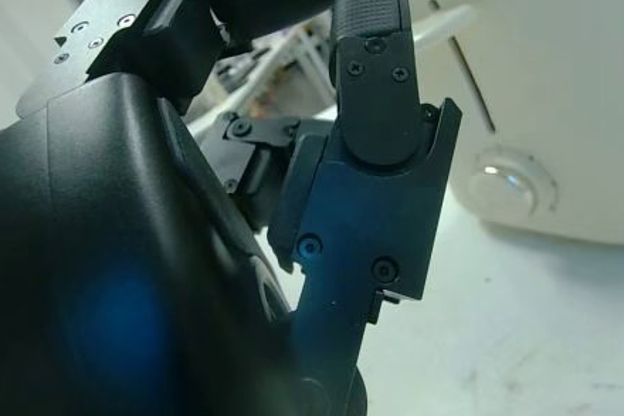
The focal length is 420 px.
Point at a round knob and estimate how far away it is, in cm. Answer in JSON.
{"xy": [504, 195], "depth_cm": 19.9}
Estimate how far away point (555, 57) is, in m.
0.152
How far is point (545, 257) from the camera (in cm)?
21.9
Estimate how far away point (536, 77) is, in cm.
16.0
